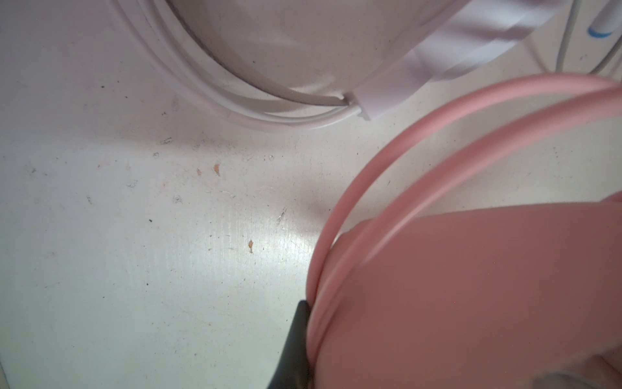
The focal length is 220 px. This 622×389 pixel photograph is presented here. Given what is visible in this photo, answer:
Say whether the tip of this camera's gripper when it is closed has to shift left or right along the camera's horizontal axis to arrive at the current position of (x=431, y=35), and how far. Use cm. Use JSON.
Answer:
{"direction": "right", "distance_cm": 5.4}

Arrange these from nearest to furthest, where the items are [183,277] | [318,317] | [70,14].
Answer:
[318,317]
[70,14]
[183,277]

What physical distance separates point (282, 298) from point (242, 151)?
0.13 m

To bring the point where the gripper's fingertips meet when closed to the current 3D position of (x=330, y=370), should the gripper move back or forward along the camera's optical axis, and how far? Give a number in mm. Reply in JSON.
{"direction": "back", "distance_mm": 40}

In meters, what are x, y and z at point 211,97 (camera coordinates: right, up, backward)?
(-0.068, 0.058, -0.145)

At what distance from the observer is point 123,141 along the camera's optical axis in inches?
5.58

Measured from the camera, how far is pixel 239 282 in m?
0.19

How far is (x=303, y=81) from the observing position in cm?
15.5

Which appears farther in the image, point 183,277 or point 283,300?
point 283,300

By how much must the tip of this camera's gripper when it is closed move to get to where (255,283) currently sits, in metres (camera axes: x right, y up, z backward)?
(-0.049, -0.025, -0.096)

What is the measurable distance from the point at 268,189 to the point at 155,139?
0.08 metres

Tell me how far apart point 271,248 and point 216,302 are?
0.07m

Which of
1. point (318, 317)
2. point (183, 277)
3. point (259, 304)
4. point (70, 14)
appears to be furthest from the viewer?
point (259, 304)

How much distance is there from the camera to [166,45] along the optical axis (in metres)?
0.13

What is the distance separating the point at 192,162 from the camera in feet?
0.51

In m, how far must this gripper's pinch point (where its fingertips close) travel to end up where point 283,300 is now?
0.12

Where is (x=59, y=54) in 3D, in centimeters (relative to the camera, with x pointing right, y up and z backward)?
(-14.5, 7.3, -12.4)

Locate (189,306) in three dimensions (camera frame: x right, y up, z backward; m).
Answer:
(-0.104, -0.091, -0.183)

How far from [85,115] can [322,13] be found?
0.16m

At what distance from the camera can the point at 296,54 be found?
15.0cm

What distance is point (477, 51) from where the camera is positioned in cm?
9.6

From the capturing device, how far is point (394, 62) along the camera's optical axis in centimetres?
11.1

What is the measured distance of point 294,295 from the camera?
7.96 inches

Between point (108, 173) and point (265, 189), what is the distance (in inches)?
4.07

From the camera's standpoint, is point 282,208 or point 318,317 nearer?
point 318,317

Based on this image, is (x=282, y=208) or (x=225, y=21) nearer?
(x=225, y=21)

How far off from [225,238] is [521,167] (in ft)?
0.95
